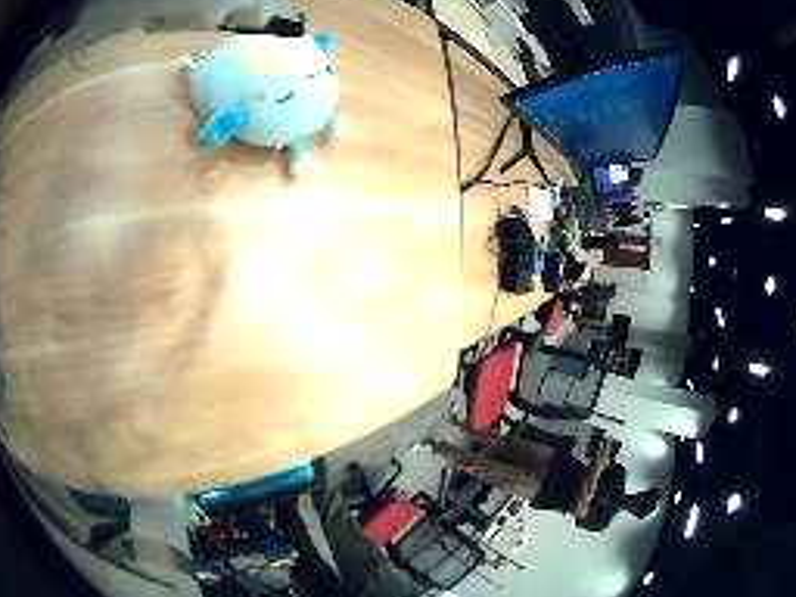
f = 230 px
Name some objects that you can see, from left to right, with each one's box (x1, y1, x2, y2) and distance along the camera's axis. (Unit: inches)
1. light blue plush toy: [183, 31, 339, 168]; 4.7 in
2. red office chair: [460, 326, 535, 432]; 40.0 in
3. red office chair: [544, 298, 566, 336]; 67.6 in

